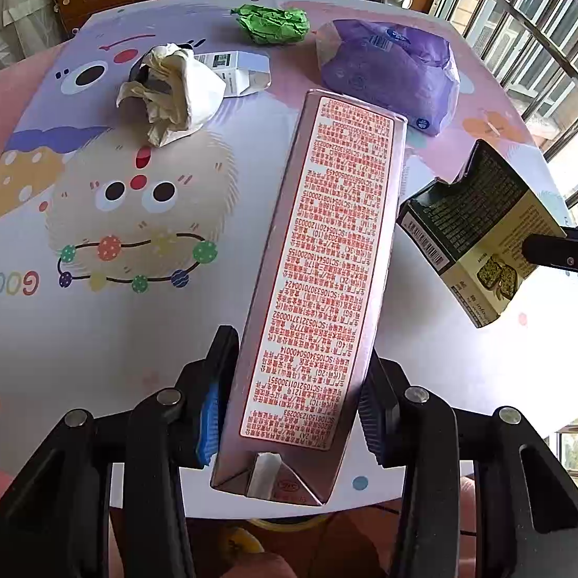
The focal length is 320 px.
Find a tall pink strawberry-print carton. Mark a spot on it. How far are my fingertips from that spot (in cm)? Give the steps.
Where the fingertips would meet: pixel (287, 341), depth ≈ 13.1 cm
Tall pink strawberry-print carton: pixel (323, 275), depth ≈ 9.2 cm
Ahead = object depth - fingertip depth = 9.2 - 13.1 = -3.9 cm
Right of the fingertips ≈ 1.1 cm
Down from the fingertips ≈ -2.9 cm
Total distance = sqrt(ahead^2 + right^2 + down^2) = sqrt((-3.9)^2 + 1.1^2 + (-2.9)^2) = 5.0 cm
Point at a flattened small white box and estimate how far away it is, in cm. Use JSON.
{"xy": [240, 72], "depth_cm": 25.6}
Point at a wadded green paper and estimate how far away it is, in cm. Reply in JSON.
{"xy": [274, 23], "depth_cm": 29.7}
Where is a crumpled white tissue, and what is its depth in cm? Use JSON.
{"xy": [172, 103], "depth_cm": 21.9}
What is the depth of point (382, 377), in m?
0.087
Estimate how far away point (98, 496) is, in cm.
4.8
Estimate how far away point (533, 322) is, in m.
0.221
